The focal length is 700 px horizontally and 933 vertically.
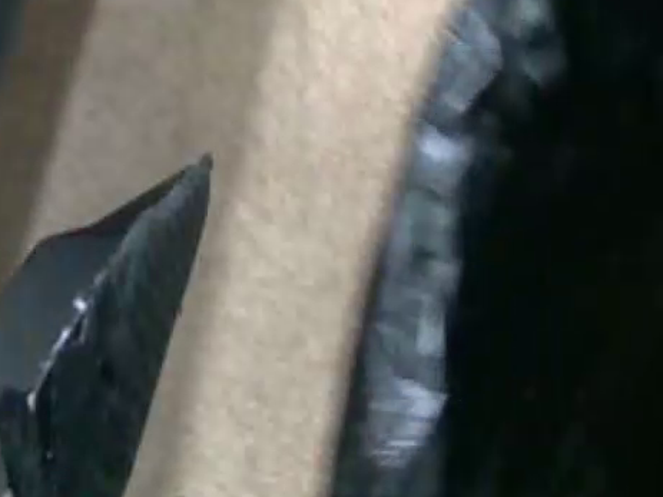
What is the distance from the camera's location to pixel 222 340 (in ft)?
1.445

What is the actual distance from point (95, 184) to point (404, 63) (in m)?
0.215

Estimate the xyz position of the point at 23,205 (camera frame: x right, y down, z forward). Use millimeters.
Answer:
(-205, -23, 497)

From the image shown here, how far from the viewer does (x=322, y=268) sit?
0.435m

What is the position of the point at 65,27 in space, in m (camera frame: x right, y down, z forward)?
(-0.192, -0.121, 0.527)

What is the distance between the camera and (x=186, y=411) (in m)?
0.436

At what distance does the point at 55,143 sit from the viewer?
503 mm

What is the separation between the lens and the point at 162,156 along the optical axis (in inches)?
18.77

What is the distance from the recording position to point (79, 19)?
52.5cm

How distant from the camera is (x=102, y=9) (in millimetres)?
522

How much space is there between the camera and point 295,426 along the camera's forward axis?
1.366 ft

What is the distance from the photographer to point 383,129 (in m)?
0.448

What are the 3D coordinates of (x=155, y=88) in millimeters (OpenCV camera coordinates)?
(-119, -83, 494)
